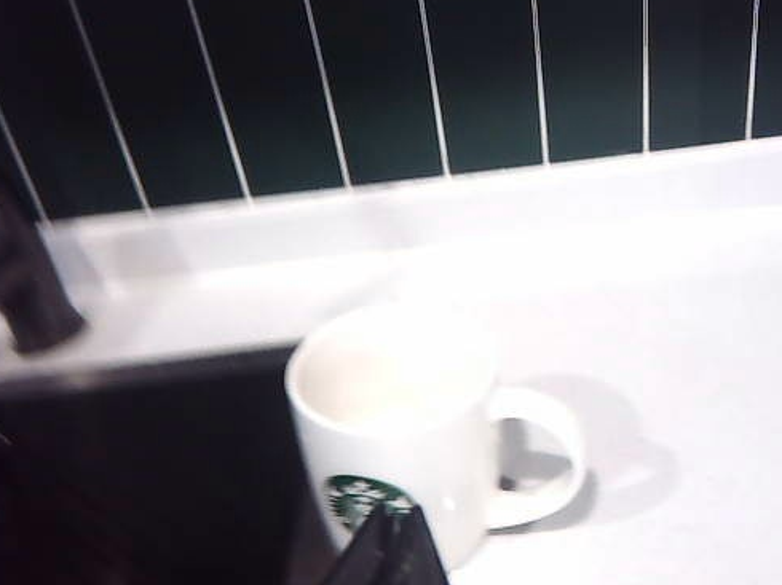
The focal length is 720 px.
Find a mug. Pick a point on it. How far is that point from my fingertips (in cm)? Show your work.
Where the fingertips would meet: pixel (405, 535), depth ≈ 9.6 cm
Mug: pixel (398, 402), depth ≈ 35.2 cm
Ahead = object depth - fingertip depth = 35.2 - 9.6 = 25.6 cm
Right of the fingertips ≈ -2.8 cm
Down from the fingertips ≈ 3.6 cm
Total distance = √(ahead² + right² + down²) = √(25.6² + (-2.8)² + 3.6²) = 26.0 cm
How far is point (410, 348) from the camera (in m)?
0.349
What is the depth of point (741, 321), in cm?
45.2
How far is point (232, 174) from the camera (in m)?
0.552
